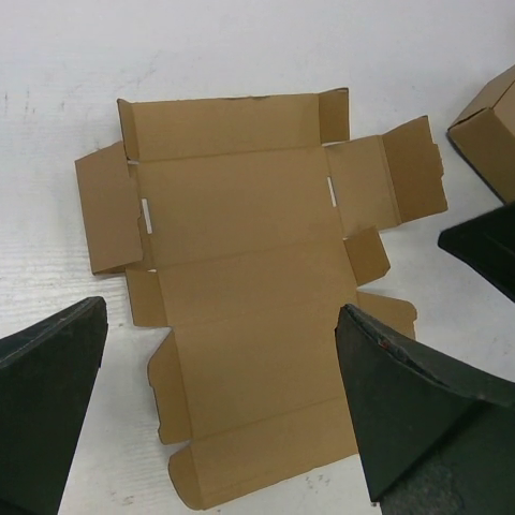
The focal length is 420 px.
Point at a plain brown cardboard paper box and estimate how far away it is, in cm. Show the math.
Location: (261, 240)
Edge pixels: (248, 98), (304, 471)
Size in pixels = √((304 - 248)² + (471 - 98)²) = 377 px
Actual size ≈ 32.9 cm
Distance from the camera = focal length · actual size / size in pixels = 420 · 32.9 / 377 = 36.7 cm
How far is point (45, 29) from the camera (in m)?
0.348
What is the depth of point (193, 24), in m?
0.387
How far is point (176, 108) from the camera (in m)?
0.365
